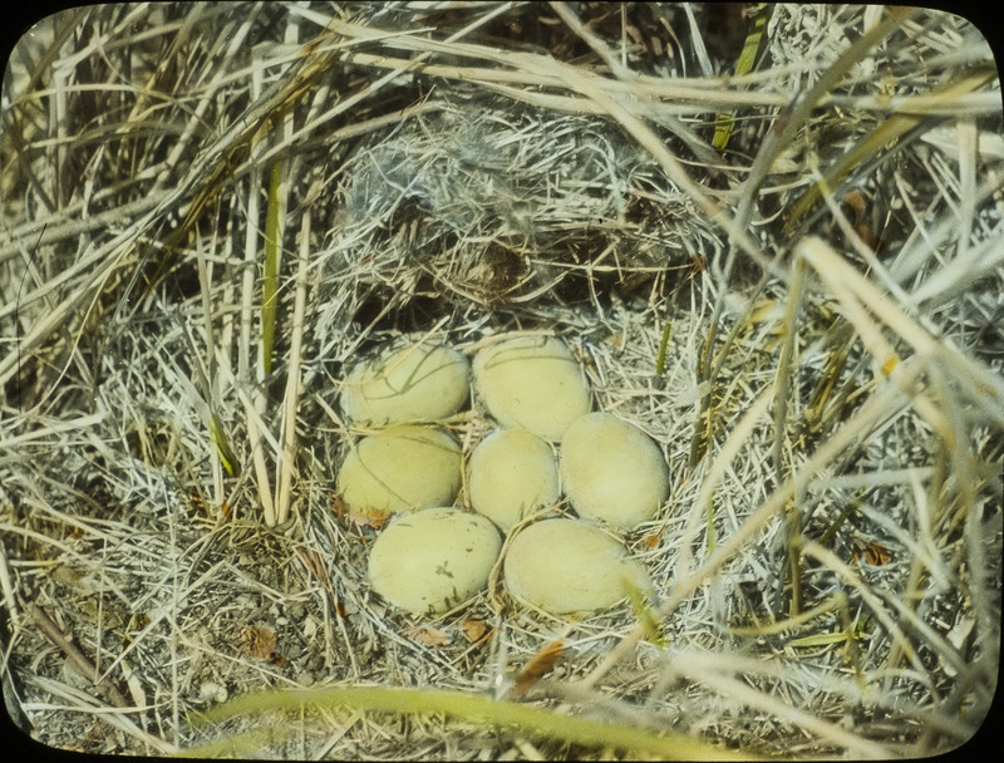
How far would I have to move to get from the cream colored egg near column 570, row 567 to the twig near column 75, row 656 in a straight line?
roughly 20.1 cm
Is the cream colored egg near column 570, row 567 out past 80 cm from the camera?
nope
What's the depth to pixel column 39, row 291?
roughly 46.5 cm
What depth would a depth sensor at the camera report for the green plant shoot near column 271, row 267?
roughly 47.4 cm
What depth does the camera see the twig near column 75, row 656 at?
roughly 45.9 cm
